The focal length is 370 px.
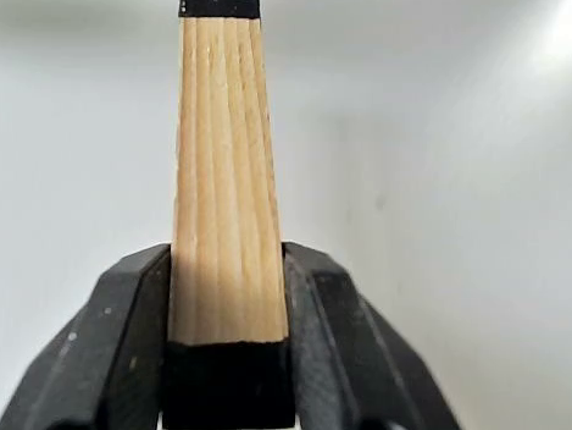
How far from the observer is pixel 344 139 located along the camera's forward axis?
0.619ft

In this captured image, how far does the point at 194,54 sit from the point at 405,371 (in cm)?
10.9

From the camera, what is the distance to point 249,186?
10.3 cm

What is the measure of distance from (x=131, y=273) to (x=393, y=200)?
0.129 meters

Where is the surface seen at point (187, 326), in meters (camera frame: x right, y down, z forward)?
(-0.022, 0.025, 0.080)

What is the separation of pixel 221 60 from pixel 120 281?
8.3cm

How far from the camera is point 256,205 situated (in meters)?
0.100

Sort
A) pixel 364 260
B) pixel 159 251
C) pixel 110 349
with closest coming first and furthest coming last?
pixel 110 349 < pixel 159 251 < pixel 364 260

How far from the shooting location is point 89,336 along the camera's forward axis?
0.057 metres

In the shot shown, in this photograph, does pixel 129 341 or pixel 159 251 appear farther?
pixel 159 251

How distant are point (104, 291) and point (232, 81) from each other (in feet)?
0.260

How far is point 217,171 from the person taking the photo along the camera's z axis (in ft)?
0.338

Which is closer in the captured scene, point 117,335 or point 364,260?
point 117,335

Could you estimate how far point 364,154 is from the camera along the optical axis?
186 millimetres

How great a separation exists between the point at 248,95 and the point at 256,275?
60 mm

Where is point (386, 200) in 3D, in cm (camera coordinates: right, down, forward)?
(4.4, -0.6, 17.1)

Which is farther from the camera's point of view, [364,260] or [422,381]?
[364,260]

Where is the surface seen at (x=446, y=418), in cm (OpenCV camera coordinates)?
(2.4, 3.1, 5.8)

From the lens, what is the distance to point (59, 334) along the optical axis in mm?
57

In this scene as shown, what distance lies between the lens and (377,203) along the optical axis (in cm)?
16.9

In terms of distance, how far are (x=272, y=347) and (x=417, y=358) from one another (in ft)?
0.100

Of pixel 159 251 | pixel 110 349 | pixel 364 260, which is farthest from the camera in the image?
pixel 364 260

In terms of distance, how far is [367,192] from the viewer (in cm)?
17.2
